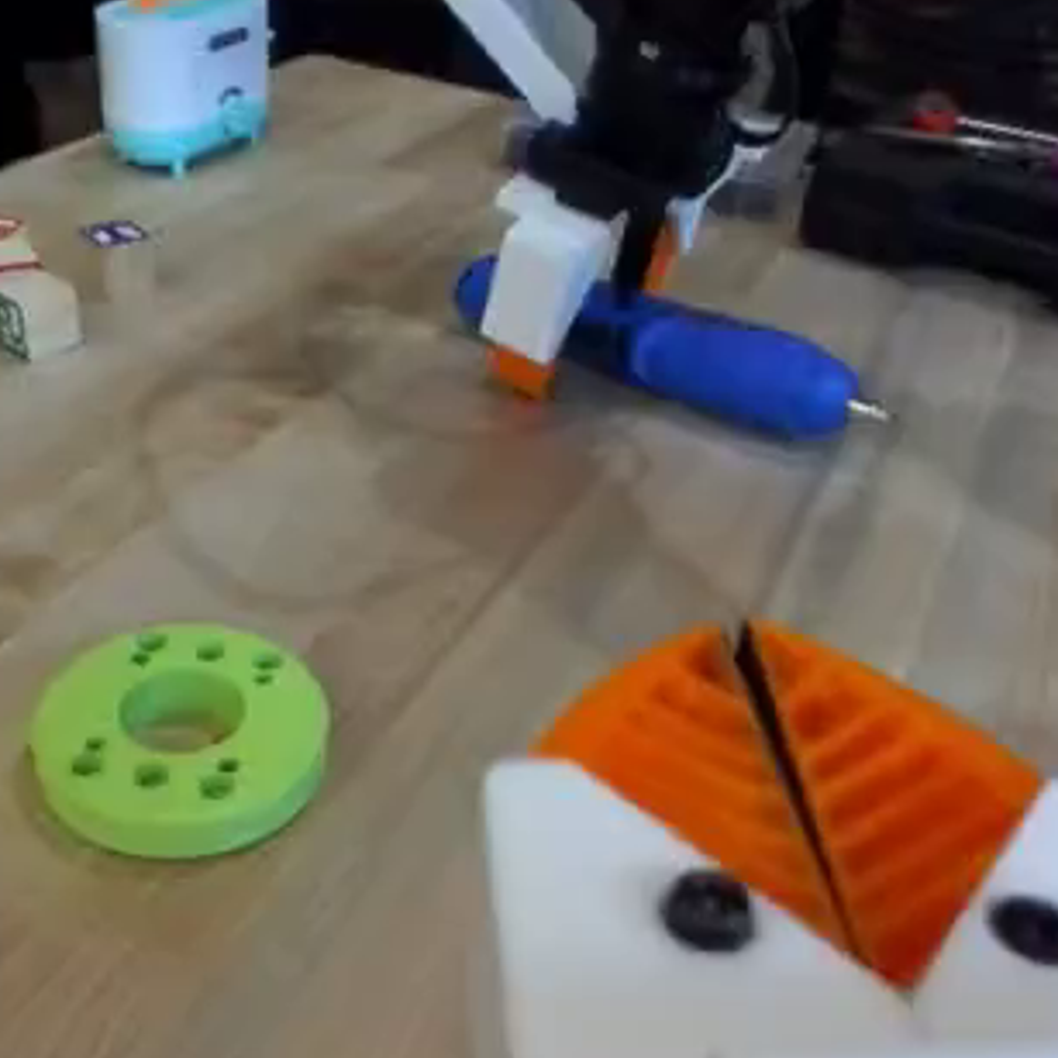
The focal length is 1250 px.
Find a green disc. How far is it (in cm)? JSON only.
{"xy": [180, 725], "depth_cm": 39.8}
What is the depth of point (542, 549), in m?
0.501
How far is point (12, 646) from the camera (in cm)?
42.8
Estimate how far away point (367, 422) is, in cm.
57.0
